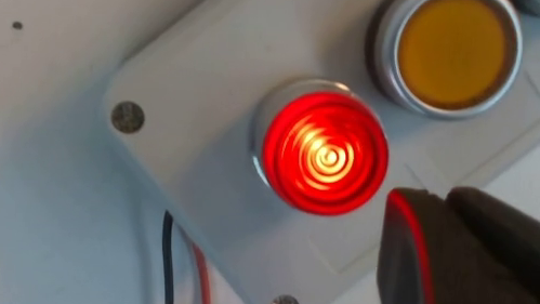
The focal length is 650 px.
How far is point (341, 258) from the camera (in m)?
0.149
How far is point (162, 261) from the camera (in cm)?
21.8
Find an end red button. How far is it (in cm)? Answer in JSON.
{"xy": [324, 148], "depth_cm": 12.9}
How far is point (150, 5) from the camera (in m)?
0.205
